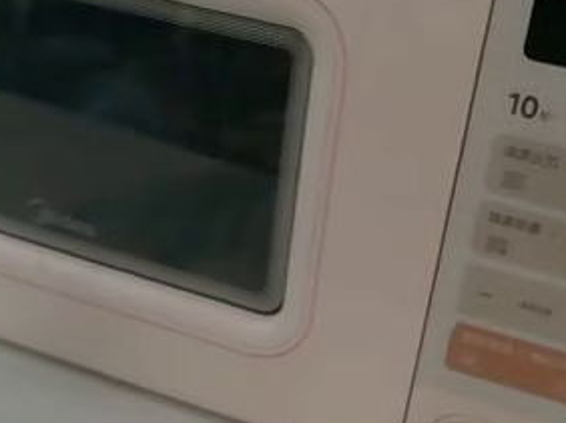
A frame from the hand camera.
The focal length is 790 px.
Out of the surface at <294, 183> and the surface at <97, 385>, which is closer in? Answer in JSON.
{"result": "surface at <294, 183>"}
Find the depth of the surface at <85, 223>. Give it in millimeters. Answer in JSON.
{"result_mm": 378}
what is distance of the surface at <35, 223> to the camera
Give it in millimeters. Answer in JSON.
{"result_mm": 390}
quick q: the surface at <101, 169> under 200mm from the cam? Answer in JSON.
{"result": false}
For this image, determine the depth of the surface at <59, 267>. Give it in millimeters. Answer in JSON.
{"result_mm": 387}
What's the as-the-crow-flies distance from the surface at <85, 223> to the surface at <97, 385> in millimeters? Answer in JSON.
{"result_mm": 87}
depth of the surface at <139, 243>
Give it in millimeters. Answer in JSON.
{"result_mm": 370}
distance from the surface at <294, 183> to the surface at <35, 223> in millimeters? Answer in JSON.
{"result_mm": 138}
